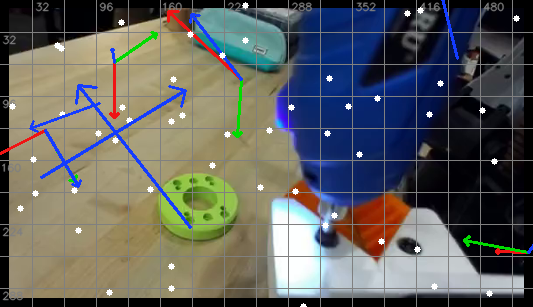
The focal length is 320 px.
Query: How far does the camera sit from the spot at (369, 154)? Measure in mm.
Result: 83 mm, roughly.
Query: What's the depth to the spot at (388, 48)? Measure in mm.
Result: 67 mm from the camera.
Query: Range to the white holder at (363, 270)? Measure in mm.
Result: Estimated at 87 mm.
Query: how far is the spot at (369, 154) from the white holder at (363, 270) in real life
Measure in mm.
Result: About 32 mm, straight-line.
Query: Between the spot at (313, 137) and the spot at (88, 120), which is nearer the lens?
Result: The spot at (313, 137).
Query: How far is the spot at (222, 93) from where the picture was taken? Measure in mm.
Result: Maybe 576 mm.
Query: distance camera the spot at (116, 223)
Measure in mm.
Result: Around 315 mm.
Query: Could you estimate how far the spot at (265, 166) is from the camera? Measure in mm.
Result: The camera is 438 mm from the spot at (265, 166).
